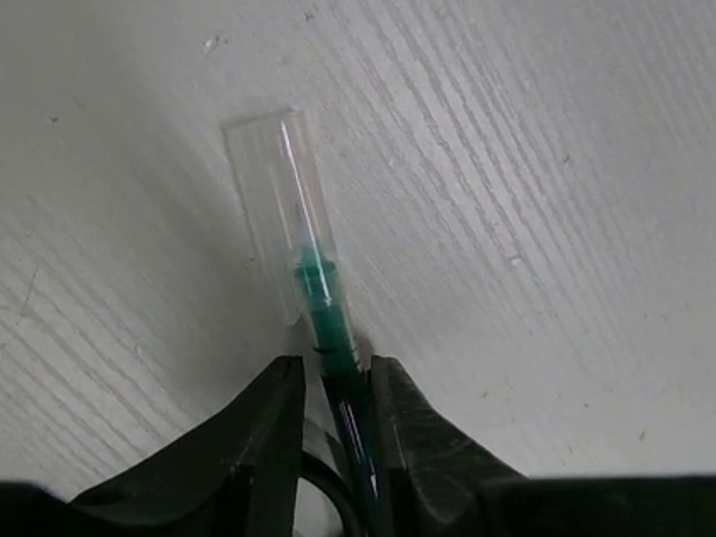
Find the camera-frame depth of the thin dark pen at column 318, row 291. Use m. 0.143
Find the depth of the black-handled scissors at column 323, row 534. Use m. 0.165
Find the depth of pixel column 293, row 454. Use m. 0.133
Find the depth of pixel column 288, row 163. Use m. 0.137
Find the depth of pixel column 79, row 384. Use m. 0.142
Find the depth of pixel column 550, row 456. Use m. 0.173
